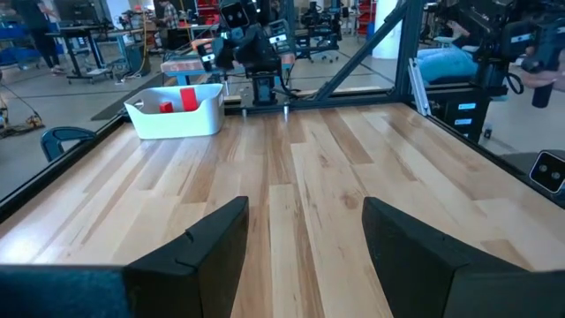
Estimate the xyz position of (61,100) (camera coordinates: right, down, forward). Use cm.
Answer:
(-319.2, -87.8, 404.8)

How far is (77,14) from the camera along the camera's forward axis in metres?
4.50

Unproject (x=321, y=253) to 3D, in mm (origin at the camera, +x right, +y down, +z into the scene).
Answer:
(40, 99, 309)

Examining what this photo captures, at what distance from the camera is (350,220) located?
0.35 metres

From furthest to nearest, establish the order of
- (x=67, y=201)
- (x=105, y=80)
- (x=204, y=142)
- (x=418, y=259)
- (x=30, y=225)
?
(x=105, y=80), (x=204, y=142), (x=67, y=201), (x=30, y=225), (x=418, y=259)

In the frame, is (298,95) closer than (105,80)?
Yes

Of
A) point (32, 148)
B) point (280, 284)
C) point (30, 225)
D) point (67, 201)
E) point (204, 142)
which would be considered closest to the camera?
point (280, 284)

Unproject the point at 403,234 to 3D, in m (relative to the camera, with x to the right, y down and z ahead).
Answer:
(0.033, 0.020, 0.079)

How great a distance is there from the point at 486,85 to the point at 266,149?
64.2 cm

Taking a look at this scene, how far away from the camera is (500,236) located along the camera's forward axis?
0.32 metres

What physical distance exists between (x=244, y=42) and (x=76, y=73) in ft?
19.23

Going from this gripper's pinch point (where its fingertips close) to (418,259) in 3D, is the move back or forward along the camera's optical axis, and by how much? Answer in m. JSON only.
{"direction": "back", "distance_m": 0.037}

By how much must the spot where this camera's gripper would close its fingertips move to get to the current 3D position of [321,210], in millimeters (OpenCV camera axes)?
(39, 45, 265)

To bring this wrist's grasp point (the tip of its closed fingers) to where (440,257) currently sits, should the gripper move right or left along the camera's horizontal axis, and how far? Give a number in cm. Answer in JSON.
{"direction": "right", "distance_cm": 2.6}

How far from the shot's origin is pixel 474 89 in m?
0.75

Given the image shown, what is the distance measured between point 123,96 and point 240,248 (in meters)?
4.68

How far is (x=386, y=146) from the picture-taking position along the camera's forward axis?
53.2cm

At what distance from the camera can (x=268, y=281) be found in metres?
0.28

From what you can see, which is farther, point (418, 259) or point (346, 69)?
point (346, 69)

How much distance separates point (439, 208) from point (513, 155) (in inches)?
97.50

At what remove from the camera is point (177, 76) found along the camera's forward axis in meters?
1.70

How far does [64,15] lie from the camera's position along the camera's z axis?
14.446ft

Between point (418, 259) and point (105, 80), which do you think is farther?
point (105, 80)

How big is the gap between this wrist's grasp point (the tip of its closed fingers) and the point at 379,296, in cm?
19.7

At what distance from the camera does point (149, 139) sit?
0.62 m

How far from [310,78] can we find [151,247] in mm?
3575
